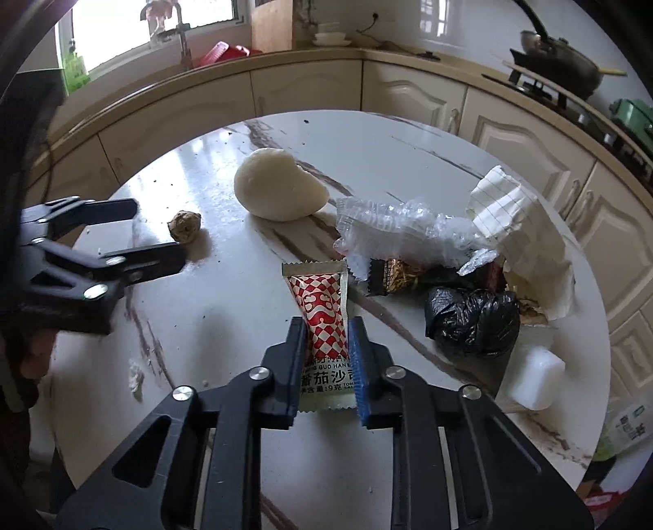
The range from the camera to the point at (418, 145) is 27.7 centimetres.
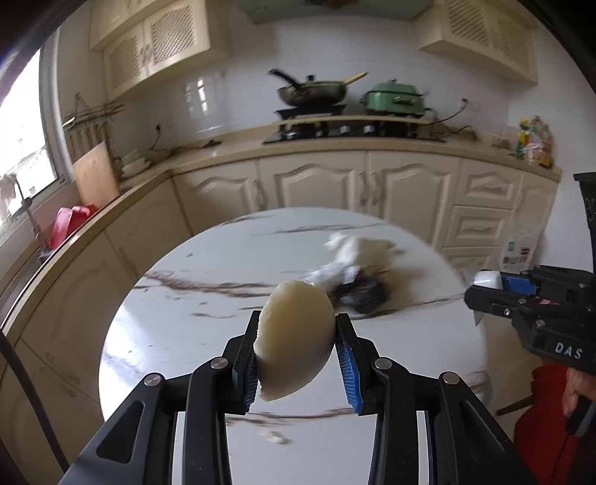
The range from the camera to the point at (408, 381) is 6.6 centimetres.
